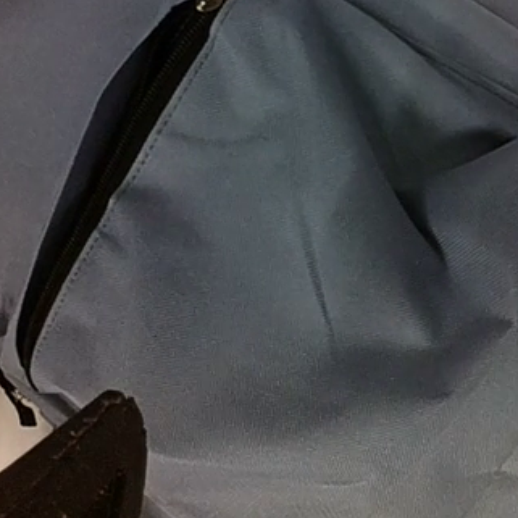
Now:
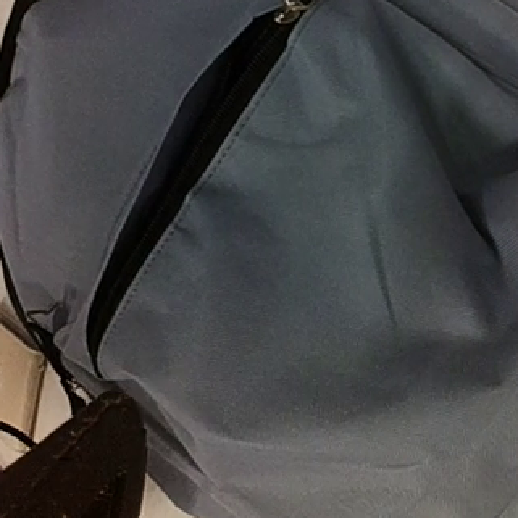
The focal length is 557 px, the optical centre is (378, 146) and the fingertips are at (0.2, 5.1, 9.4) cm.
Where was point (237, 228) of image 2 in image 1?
[163, 232]
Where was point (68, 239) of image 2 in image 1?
[1, 246]
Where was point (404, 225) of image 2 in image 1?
[339, 226]
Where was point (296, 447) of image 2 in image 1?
[235, 465]
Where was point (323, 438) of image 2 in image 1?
[262, 455]
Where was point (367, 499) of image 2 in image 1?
[314, 515]
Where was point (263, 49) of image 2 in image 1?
[185, 39]
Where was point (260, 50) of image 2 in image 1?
[181, 41]
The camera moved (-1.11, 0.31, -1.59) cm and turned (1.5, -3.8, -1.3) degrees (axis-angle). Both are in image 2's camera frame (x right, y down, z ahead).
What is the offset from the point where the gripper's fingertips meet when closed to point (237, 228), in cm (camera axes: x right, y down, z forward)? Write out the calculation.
Same point in image 1: (163, 232)
Lens distortion: too large to triangulate
Depth ~ 20.7 cm
Right of the camera ~ -5.4 cm
Down from the camera ~ 3.1 cm
Offset = (right, down, depth) - fingertips = (-5.4, 3.1, 20.7) - (0.2, 5.1, 9.4) = (-5.6, -2.0, 11.3) cm
Would the fingertips close on that exact spot? no
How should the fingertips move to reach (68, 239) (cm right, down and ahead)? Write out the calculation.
Same point in image 1: (1, 246)
Lens distortion: too large to triangulate
Depth ~ 25.7 cm
Right of the camera ~ -16.2 cm
Down from the camera ~ 4.9 cm
Offset = (right, down, depth) - fingertips = (-16.2, 4.9, 25.7) - (0.2, 5.1, 9.4) = (-16.4, -0.2, 16.3) cm
Would the fingertips close on that exact spot? no
